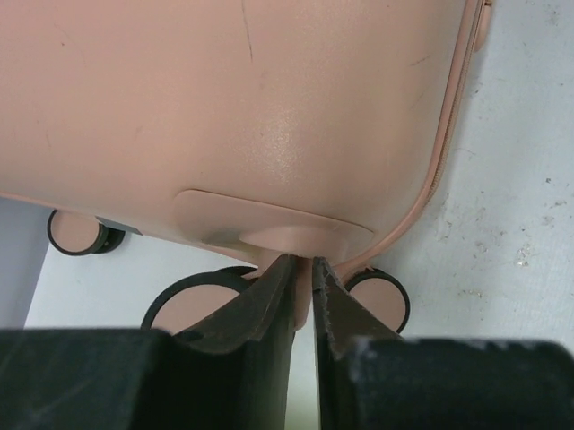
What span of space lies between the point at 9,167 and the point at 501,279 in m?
0.33

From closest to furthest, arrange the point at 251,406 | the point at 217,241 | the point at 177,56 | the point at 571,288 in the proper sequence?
the point at 251,406 → the point at 177,56 → the point at 217,241 → the point at 571,288

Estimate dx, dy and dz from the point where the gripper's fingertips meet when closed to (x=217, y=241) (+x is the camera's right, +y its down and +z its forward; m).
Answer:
(-0.035, -0.008, 0.012)

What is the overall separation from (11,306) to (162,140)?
43.4 centimetres

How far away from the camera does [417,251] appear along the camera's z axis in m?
0.33

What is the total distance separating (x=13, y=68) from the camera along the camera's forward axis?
0.15 meters

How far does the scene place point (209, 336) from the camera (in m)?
0.07

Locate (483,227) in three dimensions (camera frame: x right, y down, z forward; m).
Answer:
(0.166, 0.010, 0.314)

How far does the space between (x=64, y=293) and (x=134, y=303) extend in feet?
0.31

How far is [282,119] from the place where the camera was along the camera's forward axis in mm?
129

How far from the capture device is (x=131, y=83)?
140mm

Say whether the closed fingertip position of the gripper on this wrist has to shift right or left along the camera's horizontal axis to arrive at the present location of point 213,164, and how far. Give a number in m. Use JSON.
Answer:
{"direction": "left", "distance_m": 0.032}

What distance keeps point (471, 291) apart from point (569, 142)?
146 mm

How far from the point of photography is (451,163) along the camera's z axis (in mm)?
328

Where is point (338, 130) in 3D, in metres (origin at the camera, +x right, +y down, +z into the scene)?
(0.017, -0.028, 0.128)

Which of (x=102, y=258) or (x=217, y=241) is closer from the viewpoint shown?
(x=217, y=241)

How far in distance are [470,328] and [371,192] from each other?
23.7 centimetres

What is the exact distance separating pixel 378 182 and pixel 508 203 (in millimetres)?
231

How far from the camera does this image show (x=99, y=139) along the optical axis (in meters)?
0.15

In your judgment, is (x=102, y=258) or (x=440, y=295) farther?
(x=102, y=258)

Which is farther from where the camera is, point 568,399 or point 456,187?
point 456,187

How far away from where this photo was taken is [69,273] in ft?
1.48

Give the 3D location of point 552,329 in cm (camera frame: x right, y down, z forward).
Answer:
(21.2, 9.1, 29.0)

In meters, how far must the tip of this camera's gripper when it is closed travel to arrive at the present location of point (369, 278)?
0.16

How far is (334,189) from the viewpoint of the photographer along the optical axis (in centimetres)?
13.3

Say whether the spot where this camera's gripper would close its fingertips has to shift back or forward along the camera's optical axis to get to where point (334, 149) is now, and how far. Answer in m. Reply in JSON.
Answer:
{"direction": "back", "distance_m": 0.020}

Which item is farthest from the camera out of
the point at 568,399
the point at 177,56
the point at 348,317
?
the point at 177,56
